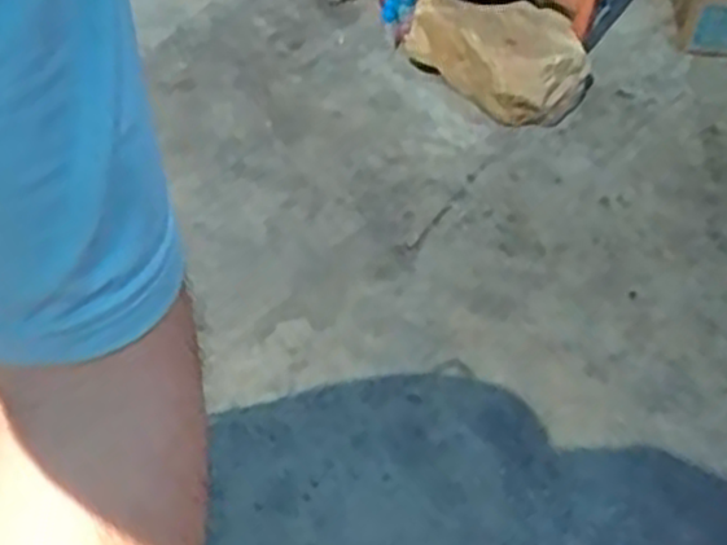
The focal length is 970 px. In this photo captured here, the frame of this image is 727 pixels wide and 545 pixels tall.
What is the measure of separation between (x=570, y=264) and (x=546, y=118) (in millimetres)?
273

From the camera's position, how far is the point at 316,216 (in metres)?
1.671

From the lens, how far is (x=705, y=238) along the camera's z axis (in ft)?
5.400

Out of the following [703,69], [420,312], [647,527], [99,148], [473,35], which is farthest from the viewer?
[703,69]

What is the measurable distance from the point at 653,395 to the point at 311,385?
0.529 m

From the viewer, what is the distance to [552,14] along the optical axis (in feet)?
5.892

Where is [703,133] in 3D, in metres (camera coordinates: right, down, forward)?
(0.603, -0.246, 1.746)

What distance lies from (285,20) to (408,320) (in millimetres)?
786

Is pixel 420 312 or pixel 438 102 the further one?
pixel 438 102

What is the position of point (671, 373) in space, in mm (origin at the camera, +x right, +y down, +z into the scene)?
(484, 159, 1523)

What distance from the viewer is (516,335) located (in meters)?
1.571

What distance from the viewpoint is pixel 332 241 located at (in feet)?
5.354

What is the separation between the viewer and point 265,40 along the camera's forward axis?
1.900 m

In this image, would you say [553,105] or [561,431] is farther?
[553,105]

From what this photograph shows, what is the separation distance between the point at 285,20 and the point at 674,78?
780 millimetres

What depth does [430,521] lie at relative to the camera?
137.0 centimetres

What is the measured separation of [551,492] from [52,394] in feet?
3.894

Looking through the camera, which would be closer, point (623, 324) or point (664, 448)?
point (664, 448)

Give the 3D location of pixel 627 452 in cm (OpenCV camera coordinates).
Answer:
(39.5, 27.0, 144.4)

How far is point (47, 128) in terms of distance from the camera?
26.7 centimetres

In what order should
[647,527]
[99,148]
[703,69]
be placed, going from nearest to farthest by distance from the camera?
[99,148] → [647,527] → [703,69]

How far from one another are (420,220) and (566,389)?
0.382 m

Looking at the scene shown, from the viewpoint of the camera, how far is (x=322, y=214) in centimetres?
167.1
